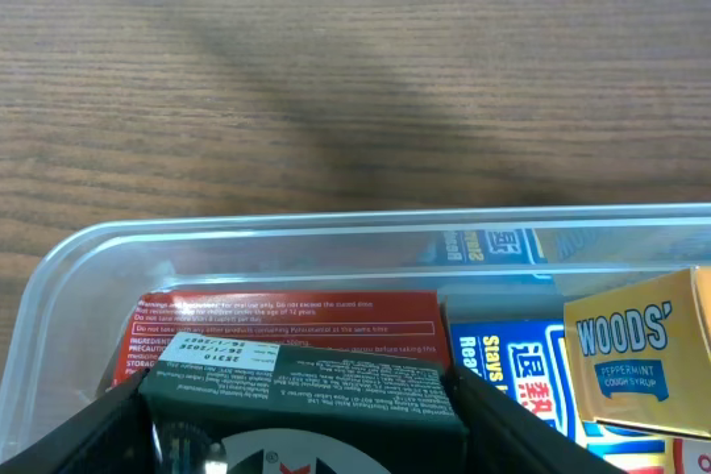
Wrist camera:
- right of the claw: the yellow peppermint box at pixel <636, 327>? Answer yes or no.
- yes
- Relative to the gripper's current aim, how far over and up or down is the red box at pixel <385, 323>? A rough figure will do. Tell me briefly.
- Shift 24 mm to the right and 4 mm up.
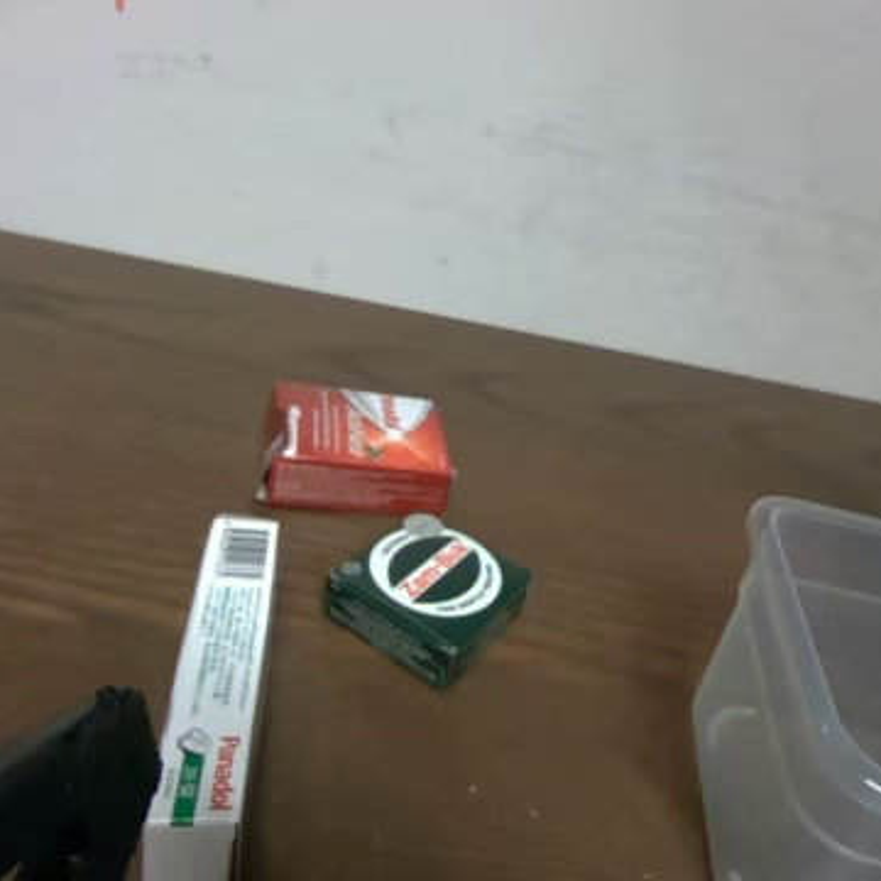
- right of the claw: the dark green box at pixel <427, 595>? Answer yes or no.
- no
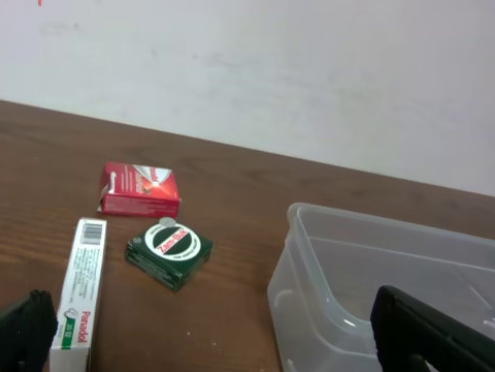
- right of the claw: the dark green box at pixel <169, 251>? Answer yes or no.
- no
